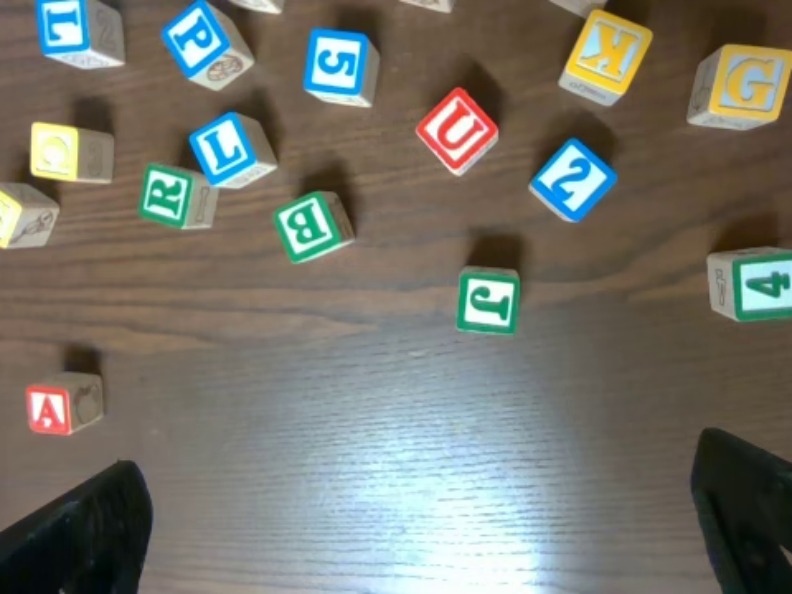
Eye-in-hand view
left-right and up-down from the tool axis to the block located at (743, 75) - right: 151 mm, then up: 62 mm
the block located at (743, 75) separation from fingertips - 246 mm
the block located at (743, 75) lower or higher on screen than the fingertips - higher
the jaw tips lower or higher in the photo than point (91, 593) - higher
